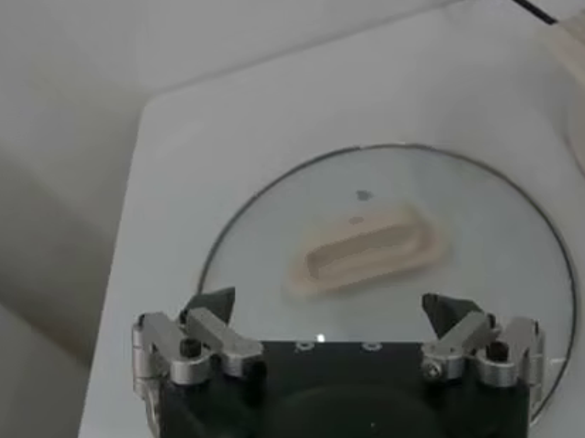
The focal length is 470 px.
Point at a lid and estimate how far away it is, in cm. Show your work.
Location: (452, 223)
Opposite edges: (236, 215), (574, 302)
Apparent span = √((574 - 236)² + (302 - 215)²) = 349 px
Physical span ≈ 27.2 cm
Depth = focal length × physical span / apparent span = 470 × 27.2 / 349 = 36.6 cm
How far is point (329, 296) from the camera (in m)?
0.344
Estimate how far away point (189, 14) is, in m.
0.535
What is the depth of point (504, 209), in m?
0.354
